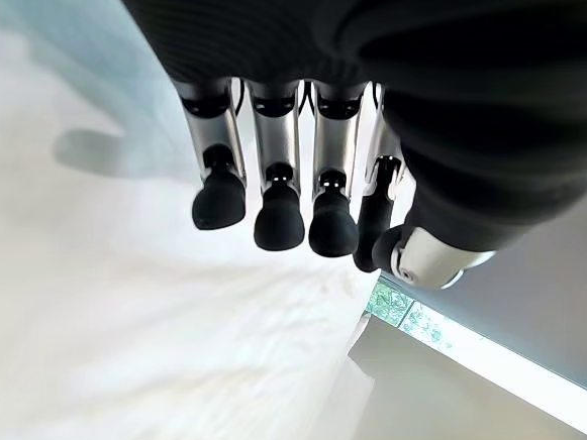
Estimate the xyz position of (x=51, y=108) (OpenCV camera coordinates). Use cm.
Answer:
(-7.0, -3.2, 9.5)

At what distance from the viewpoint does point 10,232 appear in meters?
0.10

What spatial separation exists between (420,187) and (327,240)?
0.172 ft

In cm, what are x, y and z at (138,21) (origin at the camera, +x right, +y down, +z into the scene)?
(-3.2, -4.1, 6.8)

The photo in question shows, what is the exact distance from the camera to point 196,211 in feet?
0.35

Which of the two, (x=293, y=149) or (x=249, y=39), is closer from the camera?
(x=249, y=39)

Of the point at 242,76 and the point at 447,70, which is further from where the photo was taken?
the point at 242,76

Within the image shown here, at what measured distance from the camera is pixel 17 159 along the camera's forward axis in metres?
0.09

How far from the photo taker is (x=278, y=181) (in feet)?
0.44

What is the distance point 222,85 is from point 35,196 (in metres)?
0.07

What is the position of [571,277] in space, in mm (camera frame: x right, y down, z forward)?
(884, 182, 969)

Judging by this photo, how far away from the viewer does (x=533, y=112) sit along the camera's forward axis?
5.0 centimetres

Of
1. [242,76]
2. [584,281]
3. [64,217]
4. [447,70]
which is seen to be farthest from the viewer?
[584,281]

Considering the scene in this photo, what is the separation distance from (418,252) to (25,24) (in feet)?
0.41

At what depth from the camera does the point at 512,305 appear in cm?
103.0

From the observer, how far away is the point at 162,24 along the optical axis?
0.07 m

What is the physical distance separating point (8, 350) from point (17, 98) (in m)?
0.09

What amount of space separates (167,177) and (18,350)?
8.4 cm

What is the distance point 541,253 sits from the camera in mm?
1002

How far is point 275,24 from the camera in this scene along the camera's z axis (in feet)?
0.20

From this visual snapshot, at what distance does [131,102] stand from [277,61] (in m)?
0.07

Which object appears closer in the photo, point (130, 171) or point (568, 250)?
point (130, 171)

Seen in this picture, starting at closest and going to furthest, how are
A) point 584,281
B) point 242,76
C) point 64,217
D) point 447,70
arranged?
point 447,70
point 242,76
point 64,217
point 584,281
